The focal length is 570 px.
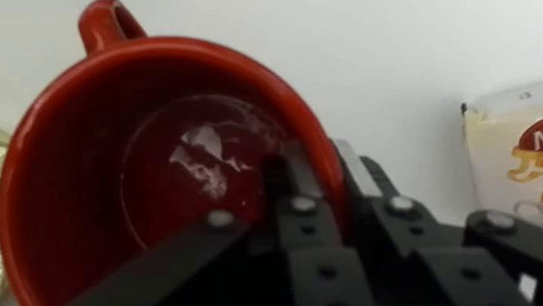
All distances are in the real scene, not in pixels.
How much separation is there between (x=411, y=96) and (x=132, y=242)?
0.32 m

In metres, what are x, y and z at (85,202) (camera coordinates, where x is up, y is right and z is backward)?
(-0.016, -0.061, -0.183)

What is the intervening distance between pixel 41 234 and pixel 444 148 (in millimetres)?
396

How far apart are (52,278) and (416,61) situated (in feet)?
1.21

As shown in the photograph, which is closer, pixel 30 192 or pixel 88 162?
pixel 30 192

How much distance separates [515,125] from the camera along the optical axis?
1.376 feet

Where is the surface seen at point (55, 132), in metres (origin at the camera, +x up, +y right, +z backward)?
(0.005, -0.058, -0.150)

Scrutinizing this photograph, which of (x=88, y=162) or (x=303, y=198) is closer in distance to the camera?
(x=303, y=198)

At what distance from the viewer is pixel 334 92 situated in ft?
1.59

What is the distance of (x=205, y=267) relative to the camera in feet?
0.35

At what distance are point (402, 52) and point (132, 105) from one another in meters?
0.32

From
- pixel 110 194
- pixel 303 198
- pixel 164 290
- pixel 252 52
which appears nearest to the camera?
pixel 164 290

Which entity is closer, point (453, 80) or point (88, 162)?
point (88, 162)

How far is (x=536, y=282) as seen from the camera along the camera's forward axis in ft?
0.40

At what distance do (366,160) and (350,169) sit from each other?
1.1 centimetres

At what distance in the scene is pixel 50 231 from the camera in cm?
15.8

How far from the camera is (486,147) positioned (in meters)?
0.43

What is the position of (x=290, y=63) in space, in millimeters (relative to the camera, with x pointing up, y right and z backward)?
(75, 15, -481)

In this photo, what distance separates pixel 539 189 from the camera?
0.43m

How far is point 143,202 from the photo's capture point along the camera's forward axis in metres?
0.22

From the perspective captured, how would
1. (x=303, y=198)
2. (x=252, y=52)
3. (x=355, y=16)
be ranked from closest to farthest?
(x=303, y=198) → (x=355, y=16) → (x=252, y=52)

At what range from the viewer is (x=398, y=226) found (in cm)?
12.6

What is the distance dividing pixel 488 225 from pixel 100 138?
0.386ft
